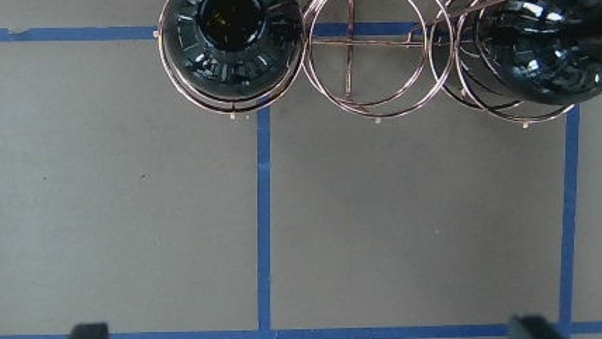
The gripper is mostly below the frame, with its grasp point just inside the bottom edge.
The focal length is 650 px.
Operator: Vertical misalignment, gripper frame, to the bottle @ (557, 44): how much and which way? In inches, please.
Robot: 2.7 inches up.
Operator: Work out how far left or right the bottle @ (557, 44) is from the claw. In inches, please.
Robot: 5.2 inches right.
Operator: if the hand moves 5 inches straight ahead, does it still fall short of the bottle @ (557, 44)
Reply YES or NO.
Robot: YES.
